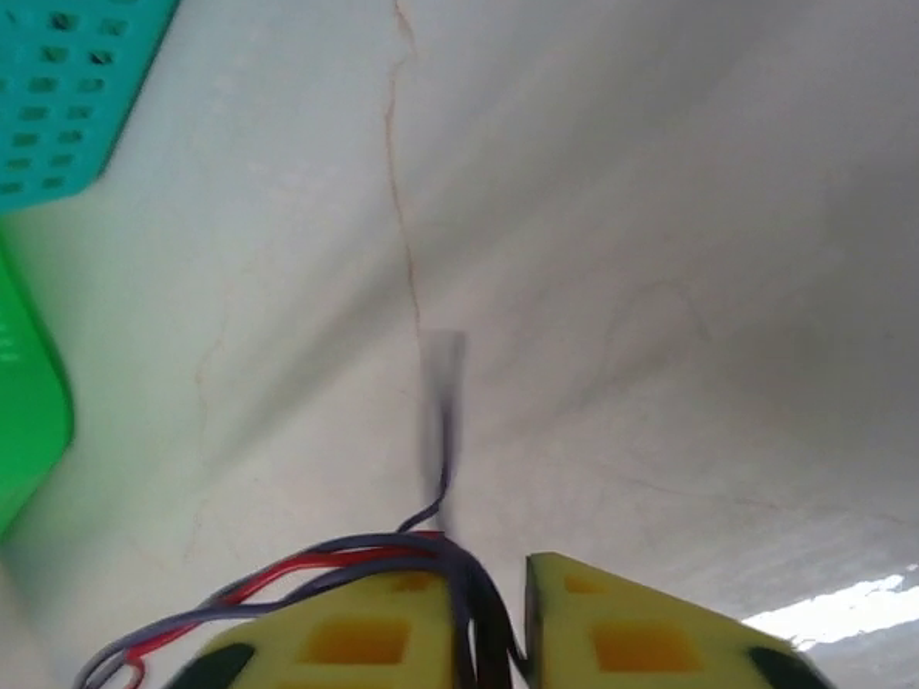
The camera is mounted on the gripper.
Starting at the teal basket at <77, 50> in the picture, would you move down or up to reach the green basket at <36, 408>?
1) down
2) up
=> 1) down
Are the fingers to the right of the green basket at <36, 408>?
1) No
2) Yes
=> 2) Yes
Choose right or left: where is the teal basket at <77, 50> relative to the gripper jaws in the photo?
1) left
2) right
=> 1) left
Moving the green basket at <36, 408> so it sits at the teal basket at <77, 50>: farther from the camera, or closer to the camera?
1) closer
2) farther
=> 1) closer
